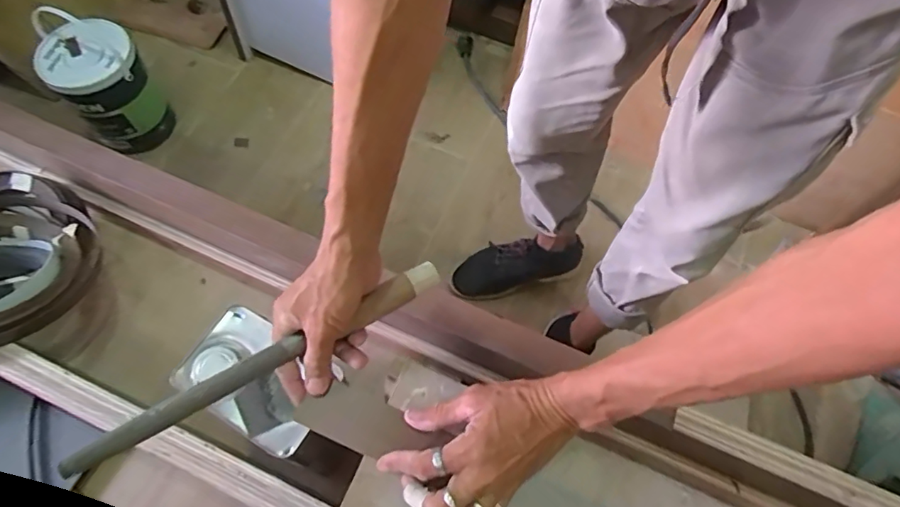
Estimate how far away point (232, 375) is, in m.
0.42
